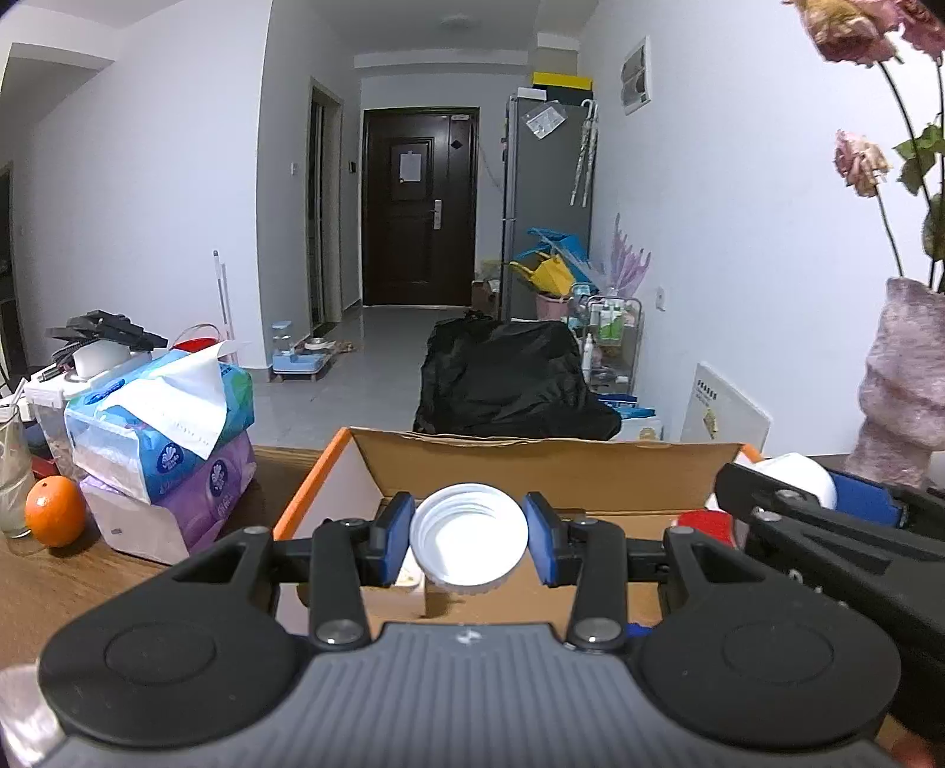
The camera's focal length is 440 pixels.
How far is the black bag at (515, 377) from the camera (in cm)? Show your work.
Physical size ≈ 49.9 cm
Opposite edges: (420, 371), (587, 383)
Apparent size = √((587 - 420)² + (383 - 371)²) = 167 px
Distance = focal length · physical size / apparent size = 440 · 49.9 / 167 = 131.5 cm
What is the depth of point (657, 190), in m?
1.538
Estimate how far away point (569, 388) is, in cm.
132.2
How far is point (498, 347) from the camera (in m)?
1.368
